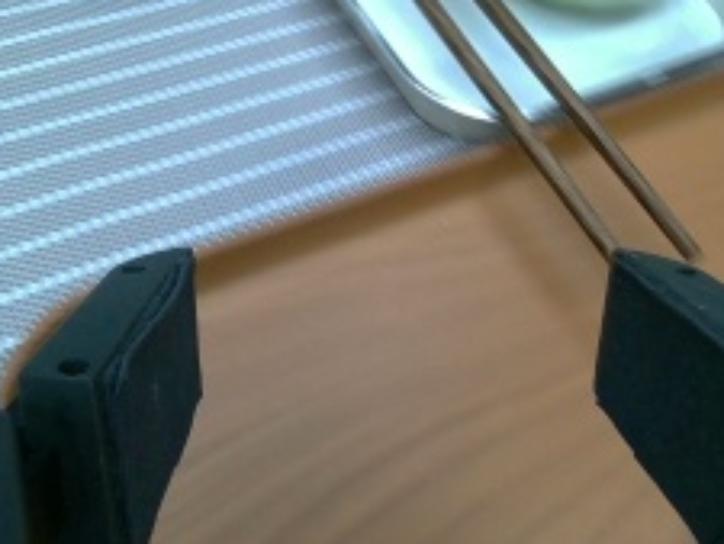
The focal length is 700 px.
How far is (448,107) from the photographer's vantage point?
20.7 cm

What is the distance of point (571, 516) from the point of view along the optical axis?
0.527 feet

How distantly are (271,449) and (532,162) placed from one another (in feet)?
0.38

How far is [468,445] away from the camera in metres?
0.17

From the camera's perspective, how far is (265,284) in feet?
0.60

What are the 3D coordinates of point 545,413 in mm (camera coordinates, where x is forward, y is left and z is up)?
(174, -46, -36)

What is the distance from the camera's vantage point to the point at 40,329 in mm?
161

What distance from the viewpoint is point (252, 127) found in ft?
0.70

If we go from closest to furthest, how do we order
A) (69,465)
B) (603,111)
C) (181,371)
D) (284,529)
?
1. (69,465)
2. (181,371)
3. (284,529)
4. (603,111)

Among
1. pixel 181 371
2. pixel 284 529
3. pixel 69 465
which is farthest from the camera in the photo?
pixel 284 529

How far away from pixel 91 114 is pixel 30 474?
163mm

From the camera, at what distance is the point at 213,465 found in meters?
0.16

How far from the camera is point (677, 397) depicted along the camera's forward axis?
3.45 inches

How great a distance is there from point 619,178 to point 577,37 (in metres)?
0.07

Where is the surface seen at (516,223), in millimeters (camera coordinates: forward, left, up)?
(204, -45, 14)

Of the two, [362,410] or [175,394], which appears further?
[362,410]

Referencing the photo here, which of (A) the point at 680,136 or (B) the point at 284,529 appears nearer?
(B) the point at 284,529

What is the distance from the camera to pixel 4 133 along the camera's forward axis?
0.20m

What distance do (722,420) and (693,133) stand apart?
0.577ft

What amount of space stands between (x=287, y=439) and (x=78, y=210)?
87 mm

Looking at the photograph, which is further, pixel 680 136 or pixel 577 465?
pixel 680 136

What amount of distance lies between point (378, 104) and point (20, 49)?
11.3 centimetres

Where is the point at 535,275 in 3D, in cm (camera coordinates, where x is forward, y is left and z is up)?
(19.6, -4.8, -0.1)
